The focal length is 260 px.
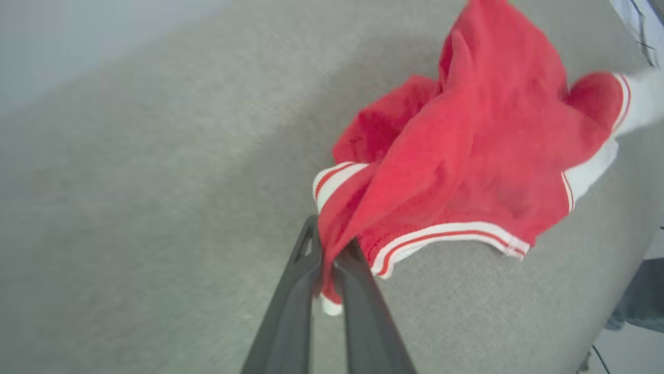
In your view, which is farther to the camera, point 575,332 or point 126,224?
point 575,332

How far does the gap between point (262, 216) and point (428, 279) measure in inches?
5.10

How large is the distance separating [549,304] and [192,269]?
0.299 metres

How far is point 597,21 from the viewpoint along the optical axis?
0.327m

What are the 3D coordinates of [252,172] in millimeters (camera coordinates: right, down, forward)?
(-54, -5, 177)

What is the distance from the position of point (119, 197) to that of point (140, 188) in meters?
0.013

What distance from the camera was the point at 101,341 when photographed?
140 mm

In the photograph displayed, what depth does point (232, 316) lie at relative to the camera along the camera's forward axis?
15.7 centimetres

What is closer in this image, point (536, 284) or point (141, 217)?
point (141, 217)

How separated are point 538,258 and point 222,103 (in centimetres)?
29.7

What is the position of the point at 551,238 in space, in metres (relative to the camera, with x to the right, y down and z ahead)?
(0.206, 0.056, 0.230)

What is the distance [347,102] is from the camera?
0.666ft

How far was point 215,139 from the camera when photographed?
178 millimetres

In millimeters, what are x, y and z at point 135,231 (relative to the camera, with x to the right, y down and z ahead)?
(-123, 34, 156)

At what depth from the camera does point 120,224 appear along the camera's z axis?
6.11 inches

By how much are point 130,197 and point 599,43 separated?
54.3 cm

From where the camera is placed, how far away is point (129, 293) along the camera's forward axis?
148mm

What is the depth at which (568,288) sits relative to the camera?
23.3cm

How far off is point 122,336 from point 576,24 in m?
0.554

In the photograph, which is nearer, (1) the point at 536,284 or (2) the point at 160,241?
(2) the point at 160,241

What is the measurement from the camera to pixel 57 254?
0.145m
